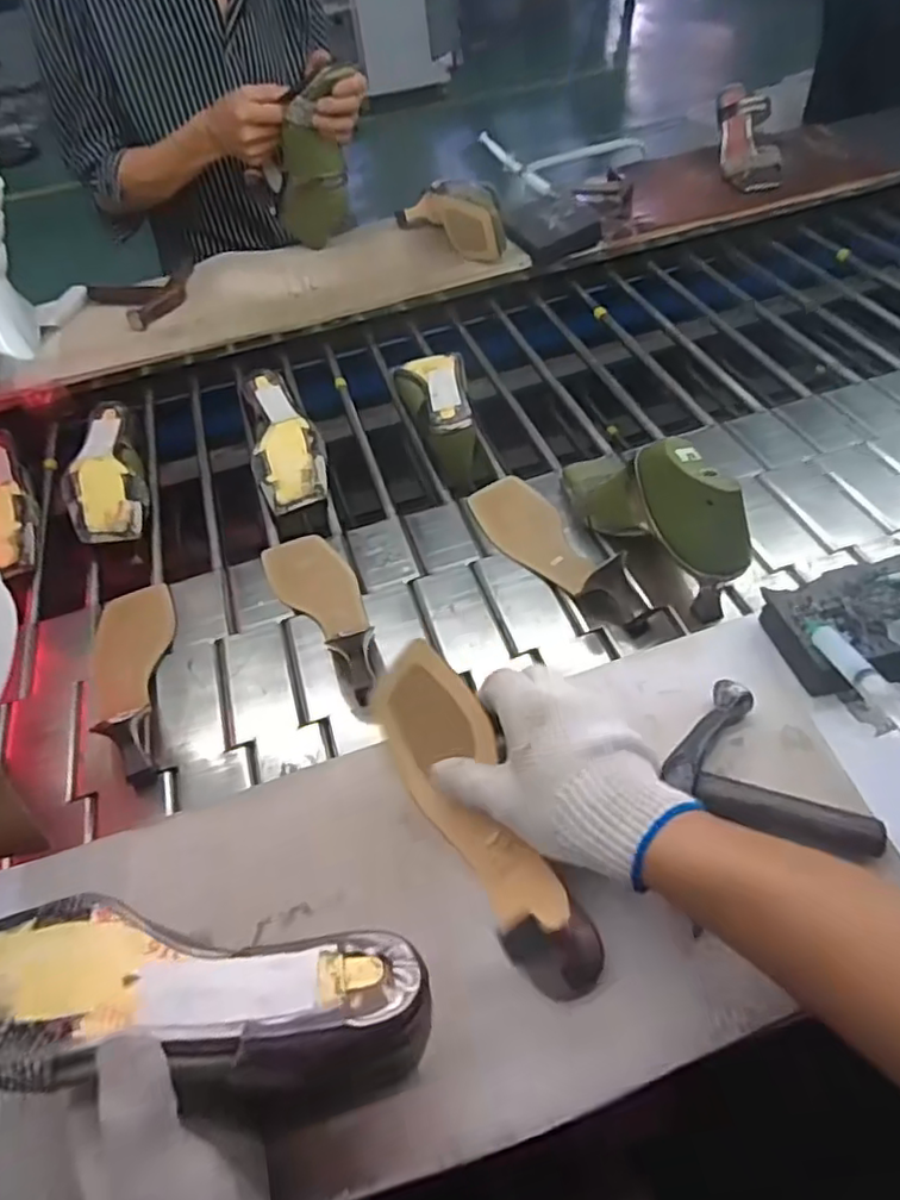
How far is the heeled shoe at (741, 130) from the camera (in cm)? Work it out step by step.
Opposite edges: (741, 84), (746, 193)
Real span across the line of sight: about 17.4 cm
Span in the image = sqrt((746 - 741)^2 + (193 - 84)^2) = 109 px
Focal length: about 730 px
Depth = focal length * real span / span in the image = 730 * 17.4 / 109 = 116.5 cm
